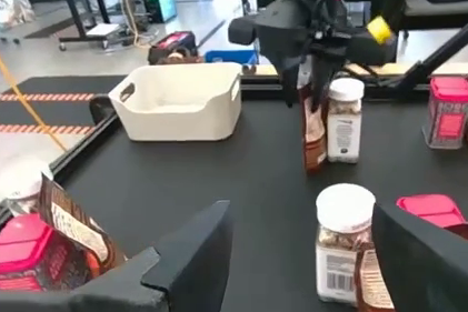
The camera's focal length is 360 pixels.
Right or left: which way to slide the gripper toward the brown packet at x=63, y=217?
left
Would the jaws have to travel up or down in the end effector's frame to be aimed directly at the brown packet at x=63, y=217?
down
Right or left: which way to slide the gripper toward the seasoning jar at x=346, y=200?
right
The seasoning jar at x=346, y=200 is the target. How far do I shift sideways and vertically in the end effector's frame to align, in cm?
right: 5.0, then down: 7.0
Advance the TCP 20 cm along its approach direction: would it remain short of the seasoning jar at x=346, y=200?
No.
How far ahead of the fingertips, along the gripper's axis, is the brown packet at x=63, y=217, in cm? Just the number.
18.0
